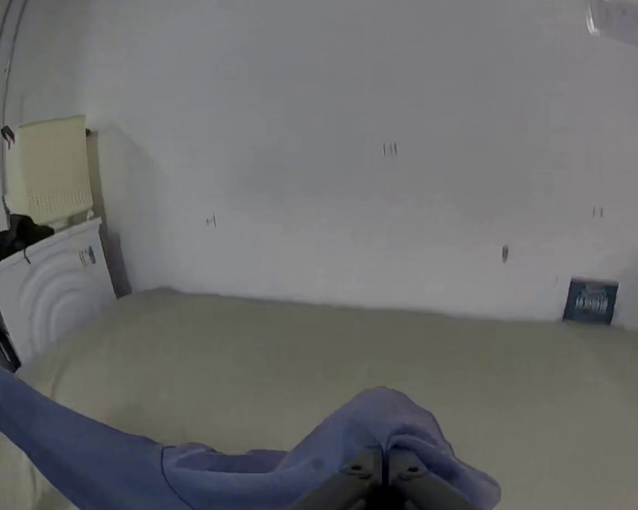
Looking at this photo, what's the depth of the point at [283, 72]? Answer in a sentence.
I'd say 88.5 cm.
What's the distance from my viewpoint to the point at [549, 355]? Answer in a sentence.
That's 57.0 cm.
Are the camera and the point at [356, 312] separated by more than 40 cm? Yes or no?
yes
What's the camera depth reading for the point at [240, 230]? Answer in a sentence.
The camera is 109.0 cm from the point at [240, 230].
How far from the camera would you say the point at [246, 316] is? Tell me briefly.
Estimated at 94.8 cm.
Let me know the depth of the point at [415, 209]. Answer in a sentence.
That's 85.1 cm.
